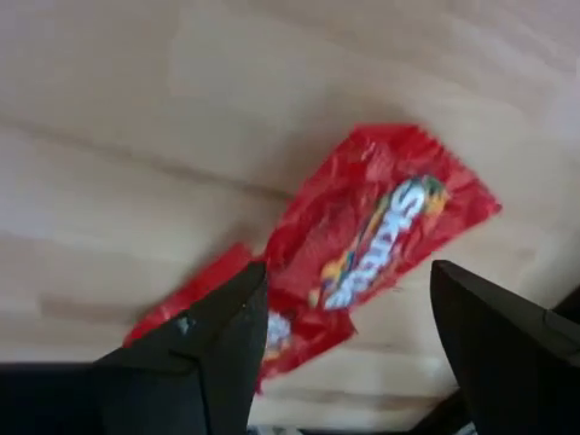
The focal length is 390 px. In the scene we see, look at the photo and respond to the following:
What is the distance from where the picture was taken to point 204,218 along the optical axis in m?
0.139

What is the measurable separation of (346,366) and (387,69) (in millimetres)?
164

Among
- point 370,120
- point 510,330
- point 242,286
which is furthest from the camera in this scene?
point 370,120

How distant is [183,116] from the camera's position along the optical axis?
0.113 meters

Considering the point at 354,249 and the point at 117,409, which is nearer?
the point at 117,409

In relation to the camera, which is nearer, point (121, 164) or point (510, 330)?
point (510, 330)

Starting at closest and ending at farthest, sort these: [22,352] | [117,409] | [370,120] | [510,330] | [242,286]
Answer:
[117,409]
[510,330]
[242,286]
[370,120]
[22,352]

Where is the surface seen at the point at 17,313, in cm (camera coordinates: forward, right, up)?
(17.4, -11.4, -4.0)

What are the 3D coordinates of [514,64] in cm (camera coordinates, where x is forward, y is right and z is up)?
(10.1, 6.1, 4.2)

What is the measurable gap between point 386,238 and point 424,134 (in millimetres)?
33

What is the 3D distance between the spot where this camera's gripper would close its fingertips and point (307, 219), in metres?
0.026

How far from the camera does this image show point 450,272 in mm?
94

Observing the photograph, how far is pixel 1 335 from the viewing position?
0.185 m

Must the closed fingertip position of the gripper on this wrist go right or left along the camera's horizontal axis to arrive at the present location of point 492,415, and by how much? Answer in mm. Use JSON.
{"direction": "right", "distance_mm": 20}

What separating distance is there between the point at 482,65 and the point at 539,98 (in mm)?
22

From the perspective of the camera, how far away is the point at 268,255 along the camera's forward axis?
0.428ft

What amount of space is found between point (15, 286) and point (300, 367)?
135mm

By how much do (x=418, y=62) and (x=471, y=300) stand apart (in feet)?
0.206

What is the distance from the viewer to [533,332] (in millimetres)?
63

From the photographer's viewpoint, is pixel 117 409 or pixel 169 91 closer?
pixel 117 409

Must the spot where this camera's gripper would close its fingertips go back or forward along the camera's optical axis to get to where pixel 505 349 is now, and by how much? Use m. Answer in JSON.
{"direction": "back", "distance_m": 0.039}

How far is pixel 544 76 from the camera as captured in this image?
0.104 meters

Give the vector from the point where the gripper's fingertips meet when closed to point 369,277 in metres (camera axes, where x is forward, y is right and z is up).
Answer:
(0.020, 0.006, -0.001)

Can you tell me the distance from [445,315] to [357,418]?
202 millimetres

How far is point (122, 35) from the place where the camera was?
9.8 cm

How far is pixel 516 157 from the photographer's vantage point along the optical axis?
4.79 inches

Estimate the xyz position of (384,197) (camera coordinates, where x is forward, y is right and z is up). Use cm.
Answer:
(11.2, 2.7, 0.6)
